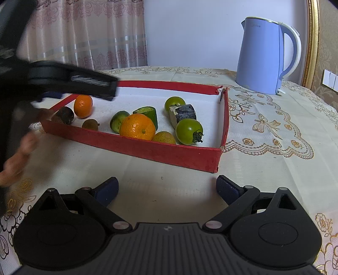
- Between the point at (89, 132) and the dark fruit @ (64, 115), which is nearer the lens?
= point at (89, 132)
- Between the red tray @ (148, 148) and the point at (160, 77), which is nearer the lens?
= red tray @ (148, 148)
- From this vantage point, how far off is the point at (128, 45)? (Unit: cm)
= 110.2
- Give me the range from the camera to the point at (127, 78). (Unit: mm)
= 476
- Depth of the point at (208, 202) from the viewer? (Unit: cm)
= 13.7
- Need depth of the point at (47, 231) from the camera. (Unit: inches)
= 1.6
